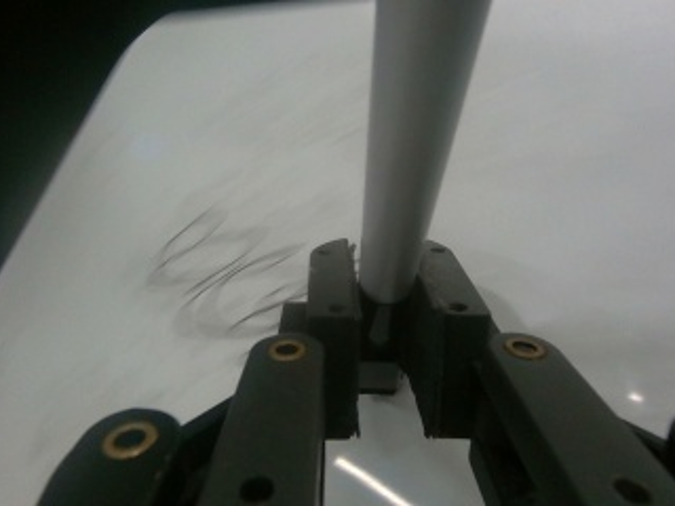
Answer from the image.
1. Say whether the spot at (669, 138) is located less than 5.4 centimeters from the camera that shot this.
nope
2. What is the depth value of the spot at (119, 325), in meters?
0.190 meters
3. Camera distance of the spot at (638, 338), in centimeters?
9.3 centimeters
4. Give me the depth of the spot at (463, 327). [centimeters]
7.3 centimeters
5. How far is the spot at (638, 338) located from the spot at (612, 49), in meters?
0.075 meters
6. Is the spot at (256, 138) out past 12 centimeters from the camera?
yep
